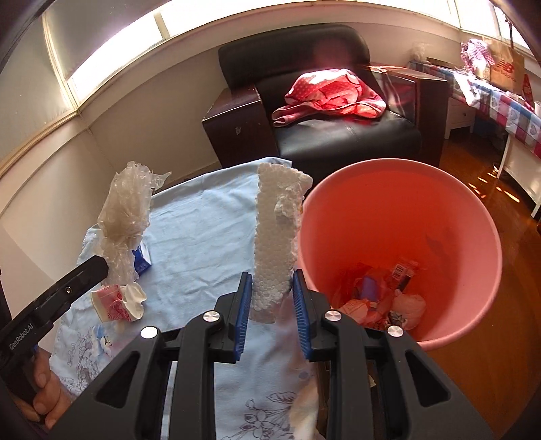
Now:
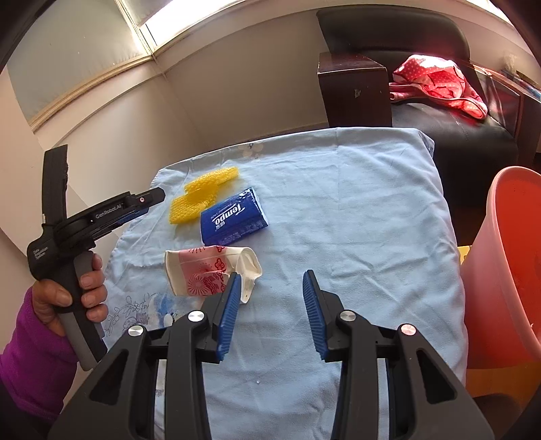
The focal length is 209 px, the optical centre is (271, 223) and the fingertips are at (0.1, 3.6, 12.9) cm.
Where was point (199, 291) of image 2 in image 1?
[114, 316]
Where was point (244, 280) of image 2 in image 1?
[135, 303]
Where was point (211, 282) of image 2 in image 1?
[118, 308]
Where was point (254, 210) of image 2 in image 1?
[139, 256]
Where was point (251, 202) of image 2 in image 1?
[138, 251]
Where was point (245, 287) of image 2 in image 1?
[137, 309]
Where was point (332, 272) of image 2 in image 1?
[185, 291]
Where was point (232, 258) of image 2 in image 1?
[123, 289]
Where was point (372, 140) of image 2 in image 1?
[229, 179]
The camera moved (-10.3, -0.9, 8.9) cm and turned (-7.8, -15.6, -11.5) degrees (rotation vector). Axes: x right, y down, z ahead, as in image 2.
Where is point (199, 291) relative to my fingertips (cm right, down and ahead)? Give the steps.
In image 1: (114, 316)
Lens distortion: too large to triangulate
Depth ≈ 19.2 cm
Right of the camera ≈ -7.2 cm
Down from the camera ≈ 6.8 cm
From the fingertips = (right, down, depth) − fingertips = (-7.2, 6.8, 19.2) − (0.1, 3.6, 12.9) = (-7.3, 3.2, 6.3) cm
Between the fingers? no
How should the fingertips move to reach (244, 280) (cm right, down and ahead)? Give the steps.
In image 1: (135, 303)
Lens distortion: too large to triangulate
Depth ≈ 17.9 cm
Right of the camera = (x − centre x) × depth / focal length = (244 − 271) × 17.9 / 209 = -2.3 cm
Down from the camera = (y − centre y) × depth / focal length = (280 − 223) × 17.9 / 209 = 4.9 cm
From the fingertips = (right, down, depth) − fingertips = (-2.3, 4.9, 17.9) − (0.1, 3.6, 12.9) = (-2.4, 1.3, 5.0) cm
Between the fingers? no
